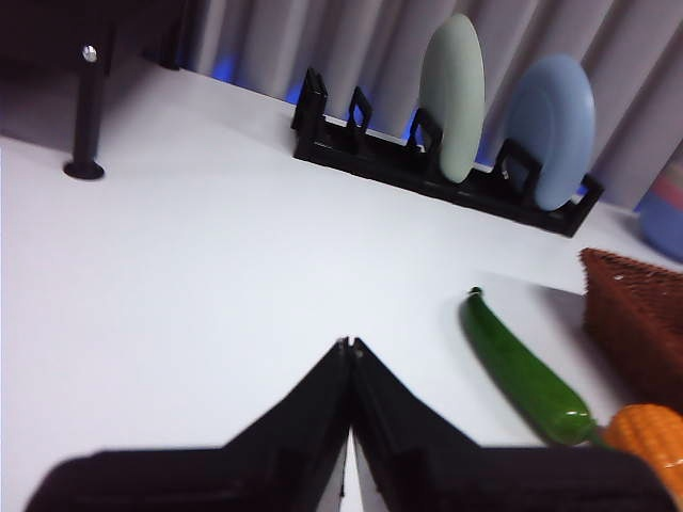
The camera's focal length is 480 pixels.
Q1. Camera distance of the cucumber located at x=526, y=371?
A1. Approximately 12.6 inches.

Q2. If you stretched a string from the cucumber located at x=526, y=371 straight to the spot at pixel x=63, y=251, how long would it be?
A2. Approximately 12.0 inches.

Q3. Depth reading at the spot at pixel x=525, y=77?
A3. Approximately 25.7 inches.

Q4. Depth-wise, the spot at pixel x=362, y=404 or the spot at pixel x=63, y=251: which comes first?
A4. The spot at pixel x=362, y=404.

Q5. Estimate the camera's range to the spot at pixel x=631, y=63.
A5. Approximately 31.0 inches.

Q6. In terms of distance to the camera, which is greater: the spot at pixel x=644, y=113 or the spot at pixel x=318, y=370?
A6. The spot at pixel x=644, y=113.

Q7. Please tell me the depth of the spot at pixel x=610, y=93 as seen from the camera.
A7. Approximately 32.1 inches.

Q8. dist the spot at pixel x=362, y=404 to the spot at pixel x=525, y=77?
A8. Approximately 26.1 inches.

